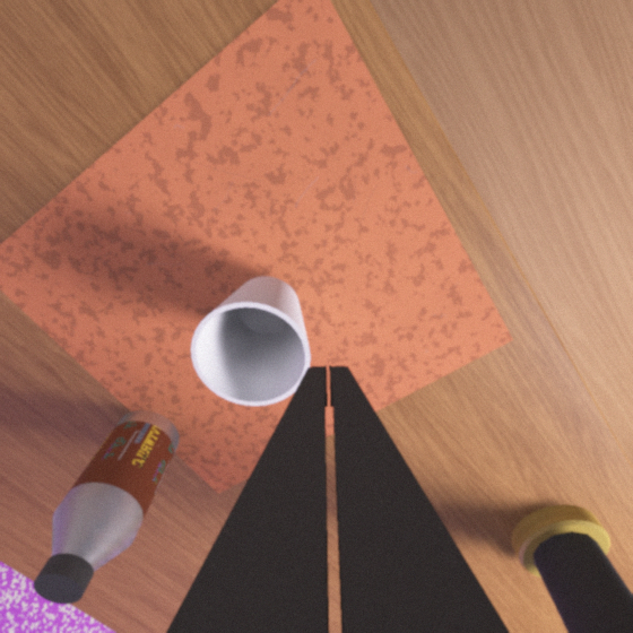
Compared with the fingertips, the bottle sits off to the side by 14.9 cm to the left.
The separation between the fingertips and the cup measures 17.7 cm.
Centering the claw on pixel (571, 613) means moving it 21.5 cm to the right and 30.1 cm down.
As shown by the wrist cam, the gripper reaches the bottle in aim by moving down.
